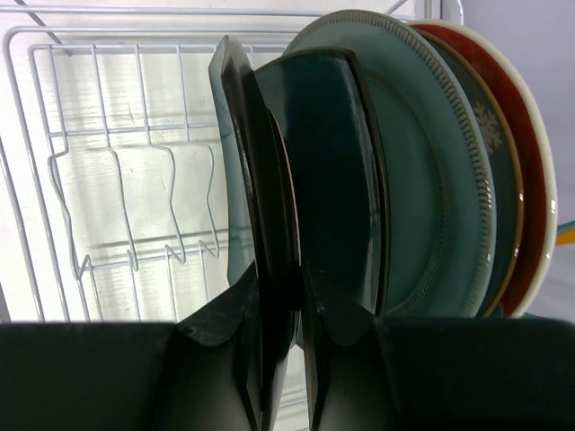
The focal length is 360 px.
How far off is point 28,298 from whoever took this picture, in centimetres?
Around 31cm.
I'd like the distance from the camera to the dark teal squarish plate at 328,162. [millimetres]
164mm.
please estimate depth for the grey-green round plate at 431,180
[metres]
0.16m, roughly.
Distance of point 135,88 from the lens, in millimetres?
293mm from the camera.
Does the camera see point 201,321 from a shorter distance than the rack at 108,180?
yes
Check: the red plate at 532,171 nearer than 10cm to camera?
no
